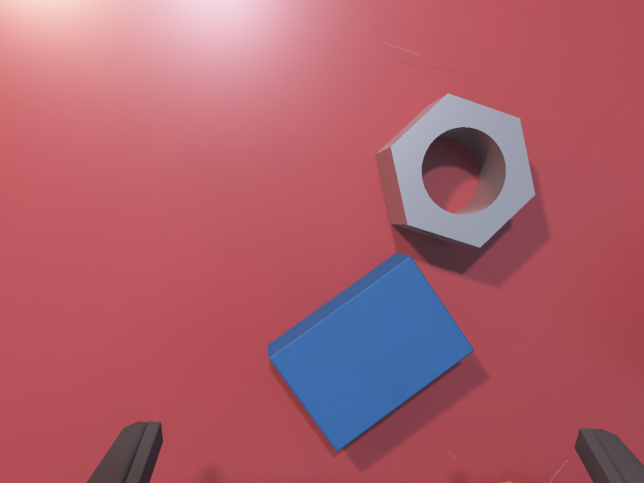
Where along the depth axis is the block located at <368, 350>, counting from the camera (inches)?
6.6 inches
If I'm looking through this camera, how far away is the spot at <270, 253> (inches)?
7.1 inches
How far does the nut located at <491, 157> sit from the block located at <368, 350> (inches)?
2.7 inches
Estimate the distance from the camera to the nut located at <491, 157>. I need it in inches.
6.9 inches
